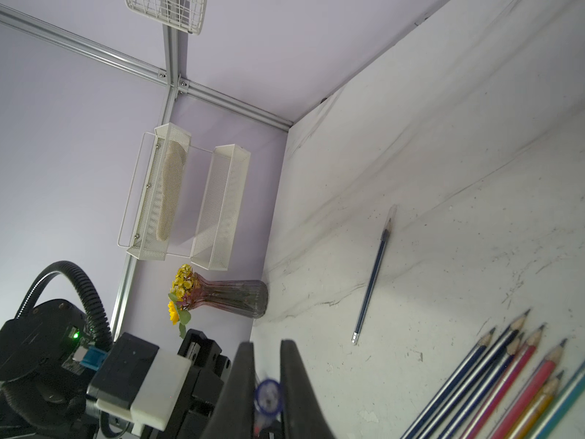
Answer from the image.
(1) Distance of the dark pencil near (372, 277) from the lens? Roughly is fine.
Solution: about 38 cm
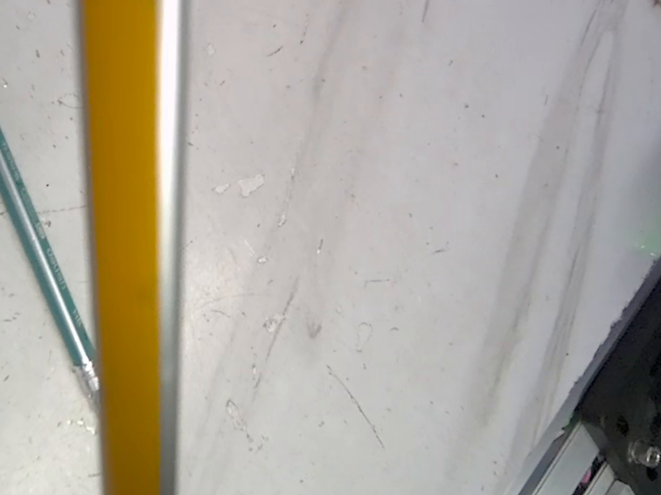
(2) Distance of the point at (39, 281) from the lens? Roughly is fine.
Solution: about 16 cm
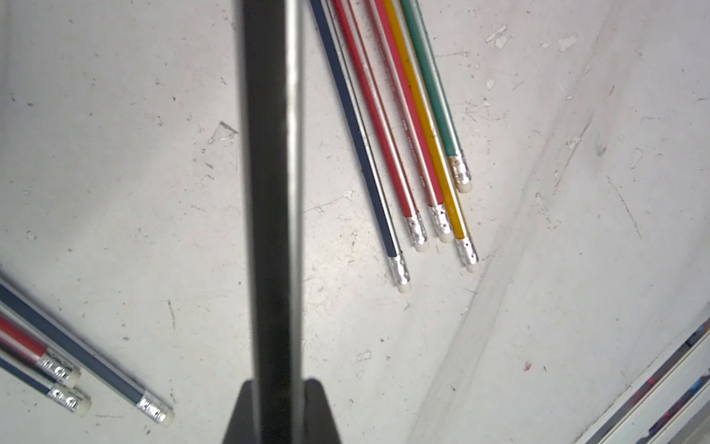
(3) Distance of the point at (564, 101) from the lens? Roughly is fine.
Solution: about 22 cm
